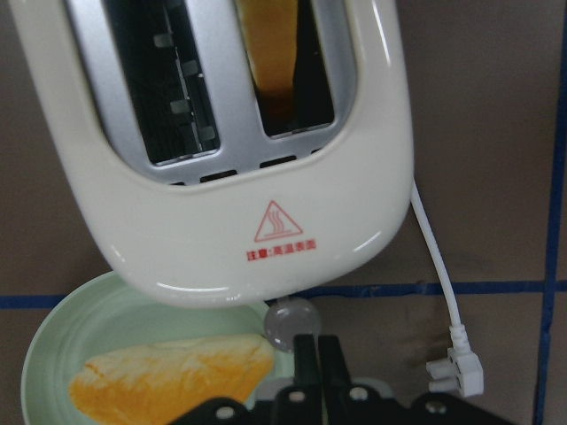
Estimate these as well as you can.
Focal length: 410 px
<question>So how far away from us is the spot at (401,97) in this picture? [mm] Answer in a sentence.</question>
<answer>Measured from the camera, the spot at (401,97) is 148mm away.</answer>
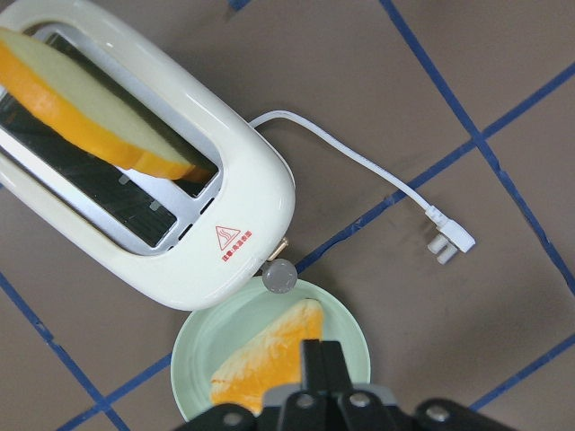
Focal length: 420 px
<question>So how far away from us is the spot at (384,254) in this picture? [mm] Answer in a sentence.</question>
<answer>Measured from the camera, the spot at (384,254) is 426mm away.</answer>
